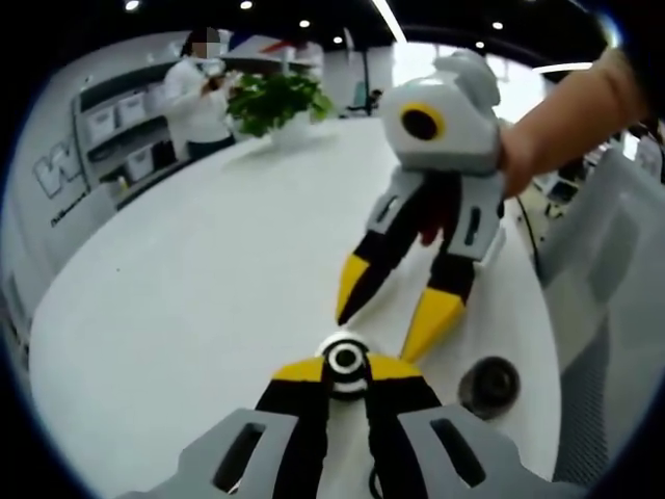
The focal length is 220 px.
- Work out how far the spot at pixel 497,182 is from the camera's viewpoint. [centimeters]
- Looks like 10.5 cm.
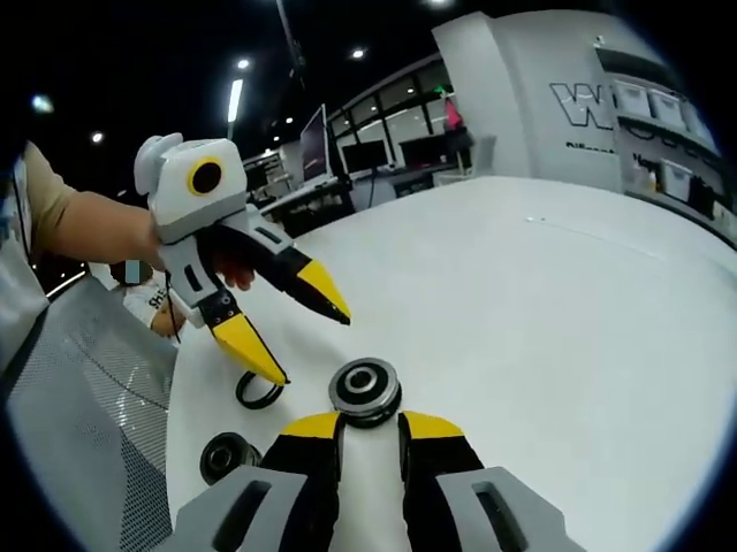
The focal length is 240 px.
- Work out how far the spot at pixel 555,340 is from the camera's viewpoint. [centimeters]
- Looks like 13.9 cm.
